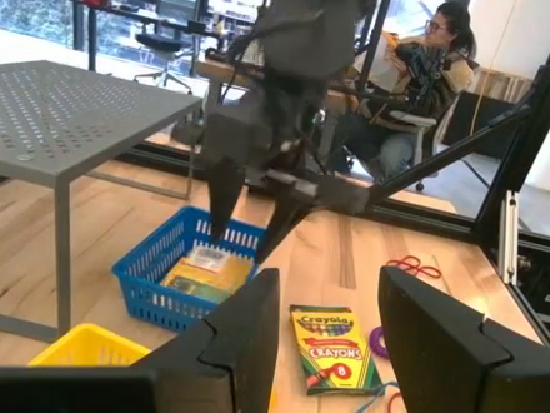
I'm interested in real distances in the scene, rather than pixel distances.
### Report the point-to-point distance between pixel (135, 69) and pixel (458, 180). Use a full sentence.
The estimated distance from pixel (458, 180) to pixel (135, 69) is 309.2 cm.

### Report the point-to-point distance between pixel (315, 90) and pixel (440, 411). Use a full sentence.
The estimated distance from pixel (440, 411) to pixel (315, 90) is 28.5 cm.

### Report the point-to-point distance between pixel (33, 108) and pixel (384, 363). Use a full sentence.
The estimated distance from pixel (384, 363) to pixel (33, 108) is 41.7 cm.

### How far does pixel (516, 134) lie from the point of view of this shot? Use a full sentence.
Pixel (516, 134) has a depth from the camera of 60.0 cm.

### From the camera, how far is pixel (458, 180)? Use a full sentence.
From the lens, pixel (458, 180) is about 320.0 cm away.

